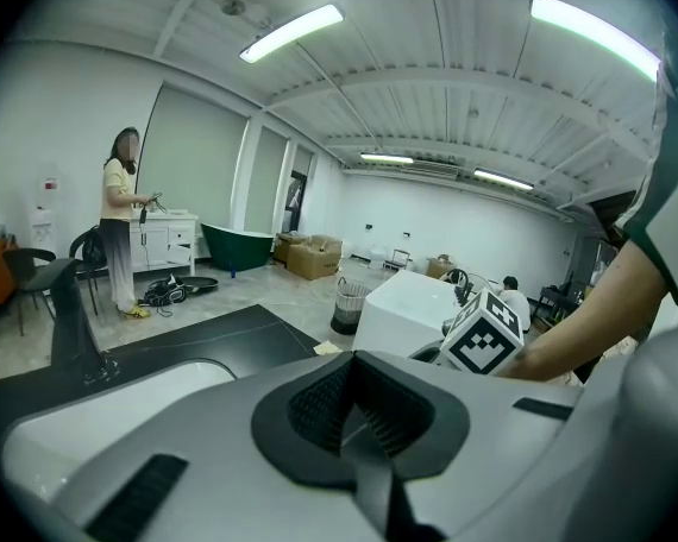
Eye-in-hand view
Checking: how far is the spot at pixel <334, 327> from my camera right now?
about 171.7cm
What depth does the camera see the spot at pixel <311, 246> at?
about 299.0cm
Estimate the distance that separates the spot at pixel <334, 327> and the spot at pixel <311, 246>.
about 165.5cm
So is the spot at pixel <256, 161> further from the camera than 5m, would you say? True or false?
false
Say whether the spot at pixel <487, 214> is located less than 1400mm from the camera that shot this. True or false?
false
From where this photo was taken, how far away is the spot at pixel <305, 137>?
about 343.6cm
